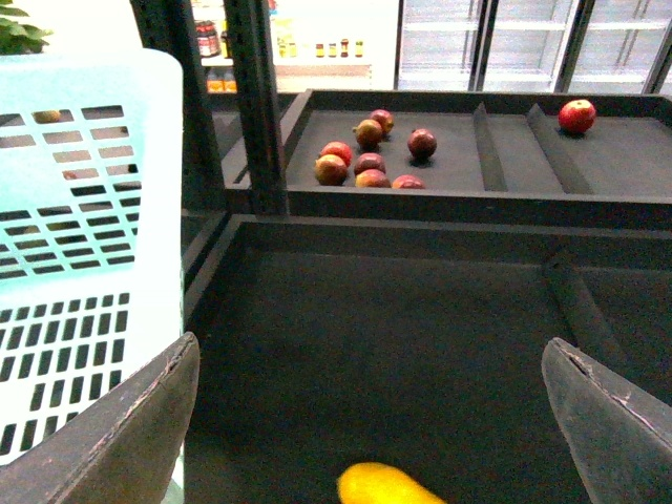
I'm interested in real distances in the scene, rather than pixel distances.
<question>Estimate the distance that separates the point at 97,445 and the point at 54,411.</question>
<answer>30.4 centimeters.</answer>
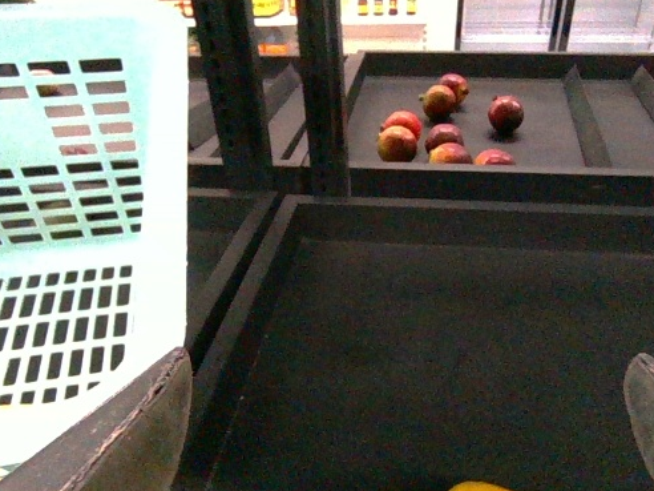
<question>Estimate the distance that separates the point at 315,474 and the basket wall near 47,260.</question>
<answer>31.3 centimeters.</answer>
